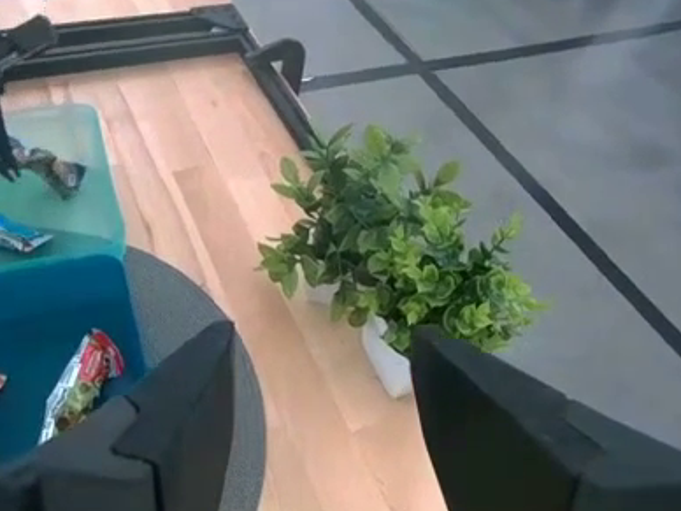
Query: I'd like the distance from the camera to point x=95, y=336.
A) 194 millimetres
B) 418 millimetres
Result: B)
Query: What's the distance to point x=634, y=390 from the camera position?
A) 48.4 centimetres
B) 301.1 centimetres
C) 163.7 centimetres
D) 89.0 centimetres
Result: C)
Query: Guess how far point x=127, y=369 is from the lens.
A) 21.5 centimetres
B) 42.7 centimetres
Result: B)
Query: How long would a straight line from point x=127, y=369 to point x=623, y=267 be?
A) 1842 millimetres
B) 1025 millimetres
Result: A)
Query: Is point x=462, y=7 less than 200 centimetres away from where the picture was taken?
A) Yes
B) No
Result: B)
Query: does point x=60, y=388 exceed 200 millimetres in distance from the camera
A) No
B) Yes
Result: B)
